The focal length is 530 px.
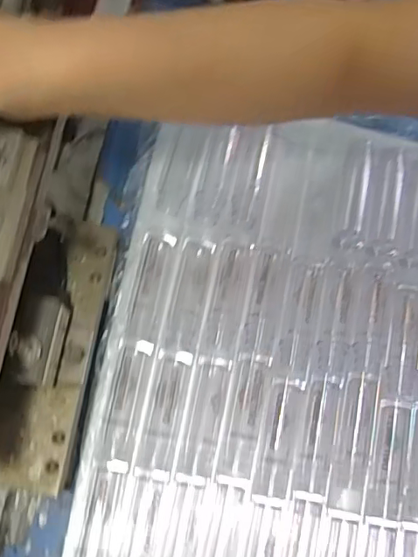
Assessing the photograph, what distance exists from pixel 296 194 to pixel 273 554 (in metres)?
0.28

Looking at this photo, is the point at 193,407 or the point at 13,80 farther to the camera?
the point at 193,407

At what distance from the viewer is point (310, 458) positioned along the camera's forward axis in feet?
1.22

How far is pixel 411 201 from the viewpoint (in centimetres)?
46.3

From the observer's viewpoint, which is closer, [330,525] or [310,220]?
[330,525]

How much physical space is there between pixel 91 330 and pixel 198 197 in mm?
137

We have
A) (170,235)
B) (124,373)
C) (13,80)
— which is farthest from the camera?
(170,235)

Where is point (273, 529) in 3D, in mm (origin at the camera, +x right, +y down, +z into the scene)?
(46, 178, 355)

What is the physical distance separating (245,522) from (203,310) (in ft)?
0.52

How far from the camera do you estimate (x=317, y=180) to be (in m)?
0.47

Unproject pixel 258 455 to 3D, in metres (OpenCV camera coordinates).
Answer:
(0.036, 0.129, 0.372)

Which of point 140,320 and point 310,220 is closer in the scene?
point 140,320

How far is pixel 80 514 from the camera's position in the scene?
35.6 cm

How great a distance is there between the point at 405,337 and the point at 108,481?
24.9cm

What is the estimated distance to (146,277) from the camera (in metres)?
0.42

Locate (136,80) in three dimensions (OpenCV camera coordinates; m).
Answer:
(-0.035, -0.095, 0.288)

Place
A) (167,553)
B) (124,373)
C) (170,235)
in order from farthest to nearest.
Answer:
(170,235) > (124,373) > (167,553)

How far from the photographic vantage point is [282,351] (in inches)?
15.91

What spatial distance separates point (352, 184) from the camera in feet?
1.54

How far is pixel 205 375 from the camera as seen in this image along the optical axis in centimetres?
39.5

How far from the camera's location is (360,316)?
1.355 feet

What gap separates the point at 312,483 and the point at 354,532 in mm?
47

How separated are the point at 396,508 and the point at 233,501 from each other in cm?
12.1
